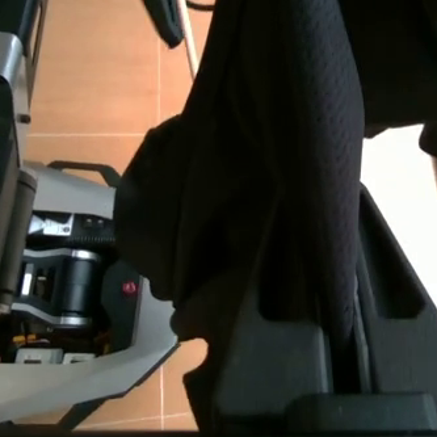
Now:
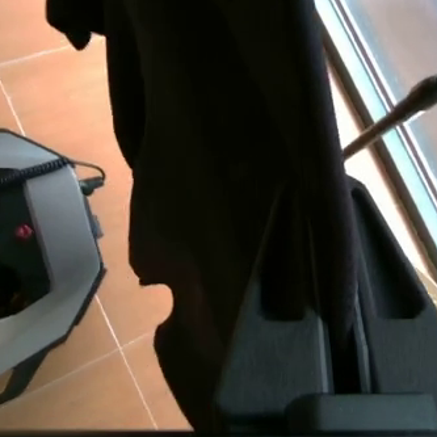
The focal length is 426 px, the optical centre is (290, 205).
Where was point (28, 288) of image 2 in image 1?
[113, 331]
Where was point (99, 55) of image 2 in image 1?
hidden
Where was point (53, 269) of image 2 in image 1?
[139, 327]
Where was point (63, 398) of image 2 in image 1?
out of view
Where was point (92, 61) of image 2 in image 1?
hidden
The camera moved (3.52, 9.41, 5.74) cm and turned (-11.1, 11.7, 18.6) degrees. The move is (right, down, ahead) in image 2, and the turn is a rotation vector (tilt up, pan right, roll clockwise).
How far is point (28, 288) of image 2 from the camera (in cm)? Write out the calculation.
Match in image 1: (113, 331)
Lens distortion: too large to triangulate
Depth by eye ≈ 88.8 cm
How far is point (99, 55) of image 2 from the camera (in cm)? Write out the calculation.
Match in image 1: hidden, so can't triangulate
Depth by eye ≈ 120.1 cm
